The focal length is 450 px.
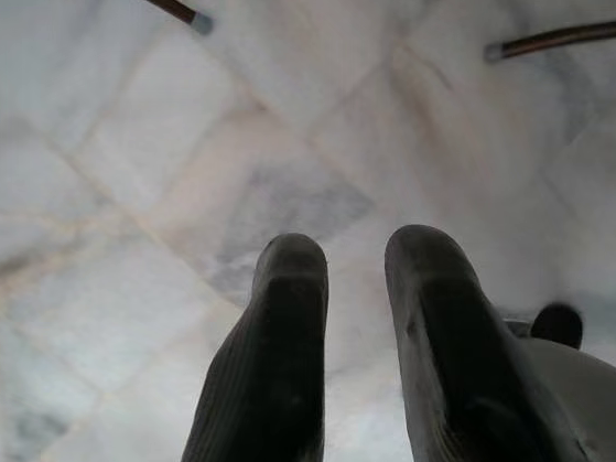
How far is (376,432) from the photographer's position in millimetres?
632

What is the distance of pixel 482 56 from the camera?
2.050 feet

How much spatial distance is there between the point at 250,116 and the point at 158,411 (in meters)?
0.452

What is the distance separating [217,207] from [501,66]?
0.453 meters

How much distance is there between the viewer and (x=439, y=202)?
0.629m

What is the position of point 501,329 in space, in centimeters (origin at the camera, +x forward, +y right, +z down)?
(7.0, 3.1, 1.6)

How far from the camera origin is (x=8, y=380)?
0.679 metres

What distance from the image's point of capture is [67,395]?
67.2cm

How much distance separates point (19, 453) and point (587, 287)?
2.822 feet

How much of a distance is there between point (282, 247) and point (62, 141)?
0.701 metres

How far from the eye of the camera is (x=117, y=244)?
66.8cm

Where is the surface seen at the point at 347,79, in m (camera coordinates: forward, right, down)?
(0.639, 0.057, -0.217)

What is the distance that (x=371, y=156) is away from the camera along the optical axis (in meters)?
0.637

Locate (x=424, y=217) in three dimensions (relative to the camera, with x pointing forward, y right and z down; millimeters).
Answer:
(631, 166, -19)

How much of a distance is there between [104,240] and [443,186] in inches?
19.69

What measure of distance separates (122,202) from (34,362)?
27.2cm

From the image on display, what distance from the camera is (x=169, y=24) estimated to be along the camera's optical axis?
2.149ft

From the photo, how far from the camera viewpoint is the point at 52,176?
0.678m
